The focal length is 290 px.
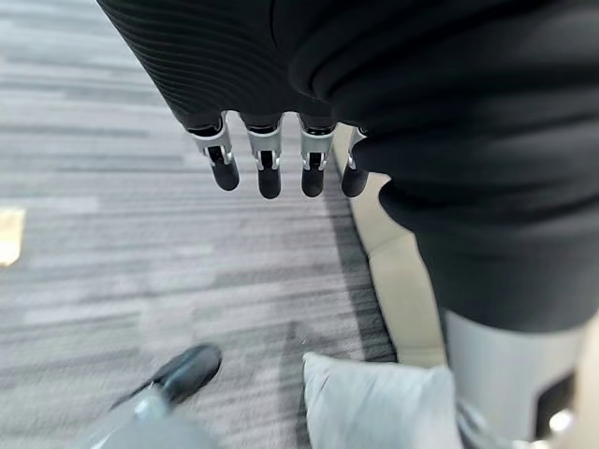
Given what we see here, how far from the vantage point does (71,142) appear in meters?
0.666

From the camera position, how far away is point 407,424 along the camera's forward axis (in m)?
0.299

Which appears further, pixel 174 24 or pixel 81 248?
pixel 81 248

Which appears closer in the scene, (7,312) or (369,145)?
(369,145)

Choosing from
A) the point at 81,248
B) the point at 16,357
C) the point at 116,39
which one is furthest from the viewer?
the point at 116,39

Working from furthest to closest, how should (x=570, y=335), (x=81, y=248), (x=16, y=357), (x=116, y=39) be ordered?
(x=116, y=39), (x=81, y=248), (x=16, y=357), (x=570, y=335)

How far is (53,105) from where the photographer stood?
0.694 m

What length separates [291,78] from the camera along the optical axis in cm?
7.2

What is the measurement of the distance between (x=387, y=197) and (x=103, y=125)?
84.1cm

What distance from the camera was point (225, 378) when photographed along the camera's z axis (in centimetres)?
55.1

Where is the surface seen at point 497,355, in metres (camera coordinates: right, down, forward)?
(0.045, 0.027, 0.069)

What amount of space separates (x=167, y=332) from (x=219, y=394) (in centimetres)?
15.2

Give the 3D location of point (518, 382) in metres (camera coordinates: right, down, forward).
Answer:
(0.049, 0.033, 0.069)

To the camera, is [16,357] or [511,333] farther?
[16,357]

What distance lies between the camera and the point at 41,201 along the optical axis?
602mm

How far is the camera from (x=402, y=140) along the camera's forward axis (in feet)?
0.198

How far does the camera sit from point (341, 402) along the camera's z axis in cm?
42.0

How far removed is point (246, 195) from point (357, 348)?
1.409 ft

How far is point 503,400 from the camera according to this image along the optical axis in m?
0.072

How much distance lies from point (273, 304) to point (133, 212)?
14.18 inches

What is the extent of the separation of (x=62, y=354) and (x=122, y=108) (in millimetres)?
571

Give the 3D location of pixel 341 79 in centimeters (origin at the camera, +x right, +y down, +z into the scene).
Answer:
(0.7, -3.4, 6.1)

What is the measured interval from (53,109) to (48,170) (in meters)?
0.174
